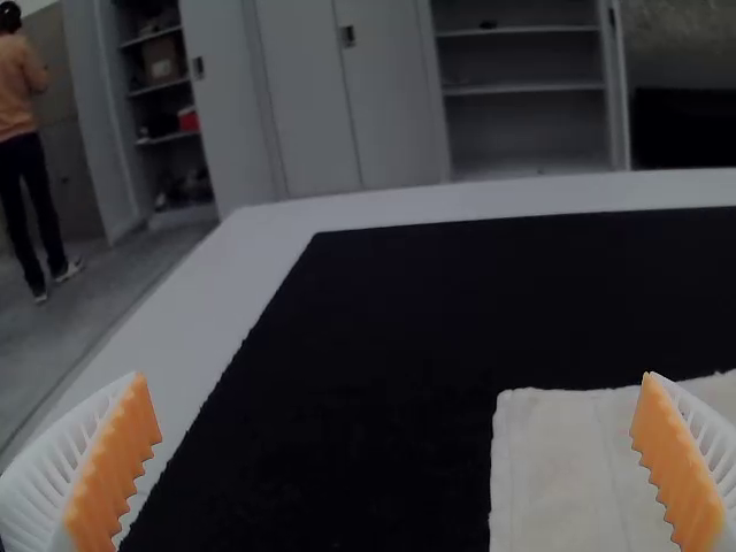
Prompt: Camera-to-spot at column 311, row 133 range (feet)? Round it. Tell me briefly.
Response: Roughly 12 feet.

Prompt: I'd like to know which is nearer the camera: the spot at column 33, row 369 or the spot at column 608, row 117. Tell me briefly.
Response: The spot at column 33, row 369 is nearer the lens.

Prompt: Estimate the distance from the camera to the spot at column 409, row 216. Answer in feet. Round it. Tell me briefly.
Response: Maybe 3 feet.

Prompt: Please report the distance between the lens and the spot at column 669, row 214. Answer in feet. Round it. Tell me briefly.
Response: Depth: 3 feet.

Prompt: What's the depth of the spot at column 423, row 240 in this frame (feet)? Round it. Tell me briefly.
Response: Somewhere near 3 feet.

